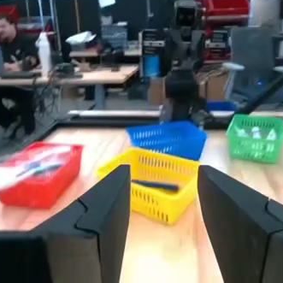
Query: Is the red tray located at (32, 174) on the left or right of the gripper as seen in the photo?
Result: left
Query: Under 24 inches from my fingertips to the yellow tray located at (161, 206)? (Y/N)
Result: Y
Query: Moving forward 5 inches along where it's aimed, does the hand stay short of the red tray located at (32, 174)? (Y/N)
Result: Y
